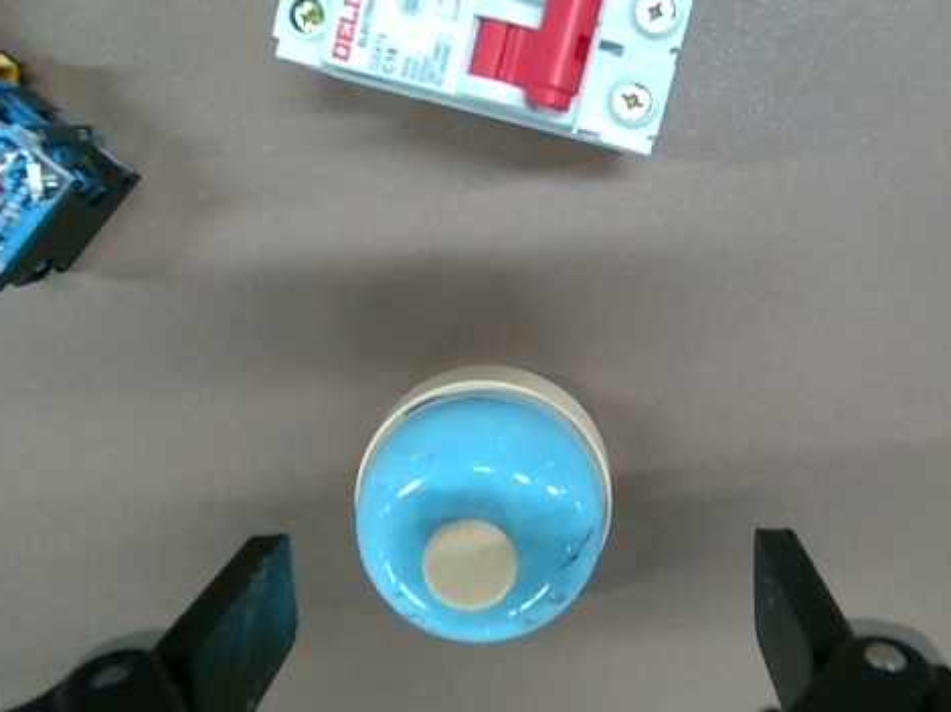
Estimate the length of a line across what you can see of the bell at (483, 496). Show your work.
Actual size ≈ 6.3 cm
Edge pixels: (483, 367), (483, 642)
Apparent size = 642 - 367 = 275 px
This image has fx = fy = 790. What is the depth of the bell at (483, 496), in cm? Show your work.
Distance = focal length × actual size / apparent size = 790 × 6.3 / 275 = 18.1 cm
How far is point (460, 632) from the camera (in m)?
0.175
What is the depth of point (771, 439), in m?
0.205
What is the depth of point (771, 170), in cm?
19.5
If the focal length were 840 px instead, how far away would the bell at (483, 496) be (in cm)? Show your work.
Distance = focal length × actual size / apparent size = 840 × 6.3 / 275 = 19.2 cm
